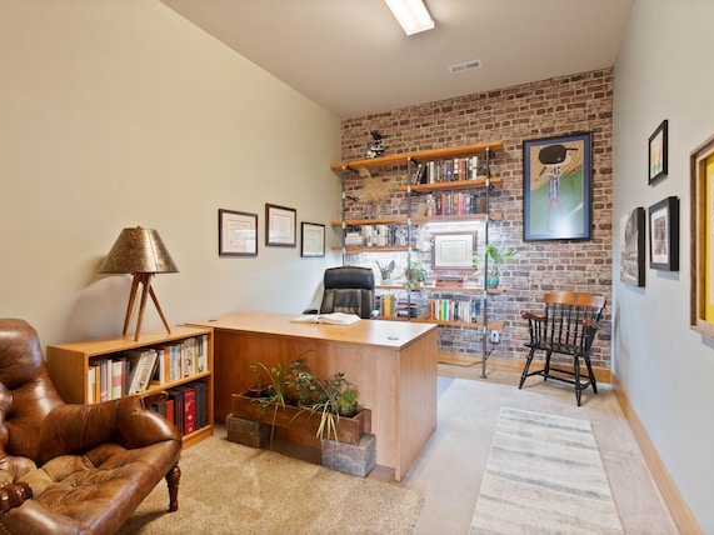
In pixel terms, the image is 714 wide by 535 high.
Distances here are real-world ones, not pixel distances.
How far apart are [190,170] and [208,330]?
1.33m

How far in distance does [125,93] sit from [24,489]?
2.47 metres

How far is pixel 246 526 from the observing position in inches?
69.1

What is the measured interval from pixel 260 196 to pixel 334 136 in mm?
1769

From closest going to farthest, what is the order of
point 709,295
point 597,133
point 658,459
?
point 709,295 < point 658,459 < point 597,133

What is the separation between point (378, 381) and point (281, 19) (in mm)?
2853

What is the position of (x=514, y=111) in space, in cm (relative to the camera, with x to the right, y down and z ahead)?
(175, -173, 425)

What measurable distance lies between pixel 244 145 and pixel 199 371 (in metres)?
2.12

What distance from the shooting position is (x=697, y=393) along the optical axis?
159 cm

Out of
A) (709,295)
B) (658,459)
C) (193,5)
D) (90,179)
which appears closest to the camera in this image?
(709,295)

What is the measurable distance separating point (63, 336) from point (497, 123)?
4428 mm

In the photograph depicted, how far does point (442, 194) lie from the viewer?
453cm

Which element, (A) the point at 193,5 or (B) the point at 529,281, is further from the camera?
(B) the point at 529,281

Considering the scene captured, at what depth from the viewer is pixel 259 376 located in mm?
2637

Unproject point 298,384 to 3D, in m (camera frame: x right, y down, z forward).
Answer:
(-0.36, 0.72, 2.36)

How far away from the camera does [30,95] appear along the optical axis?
217 centimetres

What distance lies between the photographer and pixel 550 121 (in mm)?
4080

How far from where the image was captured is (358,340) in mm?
2262

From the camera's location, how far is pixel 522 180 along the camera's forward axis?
13.8ft

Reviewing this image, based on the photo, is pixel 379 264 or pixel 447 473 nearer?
pixel 447 473

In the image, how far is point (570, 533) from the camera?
5.60 ft

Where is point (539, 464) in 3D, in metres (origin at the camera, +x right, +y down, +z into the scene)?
(1.09, 1.18, 2.28)
